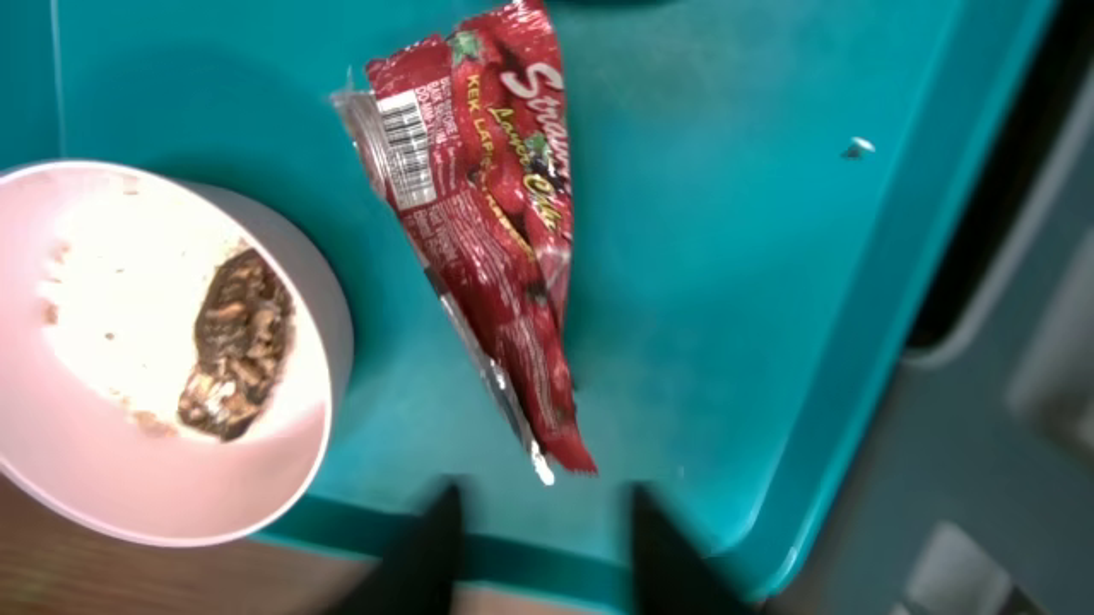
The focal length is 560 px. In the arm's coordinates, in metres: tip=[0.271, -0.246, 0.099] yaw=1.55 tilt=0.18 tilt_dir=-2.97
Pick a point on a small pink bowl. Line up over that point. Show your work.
Small pink bowl: pixel (168, 492)
Where the gripper would land: (554, 357)
Error right in the image ≈ -0.134 m
Error up in the image ≈ -0.057 m
Image right, in the arm's axes = (cos(yaw), sin(yaw)) = (cos(1.55), sin(1.55)) = (0.021, 1.000)
Image up, in the arm's axes = (-sin(yaw), cos(yaw)) = (-1.000, 0.021)
Move = error right * image right + error up * image up = -0.134 * (0.021, 1.000) + (-0.057) * (-1.000, 0.021) = (0.054, -0.135) m
Target = tip + move = (0.271, -0.246) + (0.054, -0.135) = (0.325, -0.381) m
Length of the move = sqrt(0.054^2 + (-0.135)^2) = 0.145 m
Already lined up (within 0.02 m)? 0.145 >= 0.02, so no
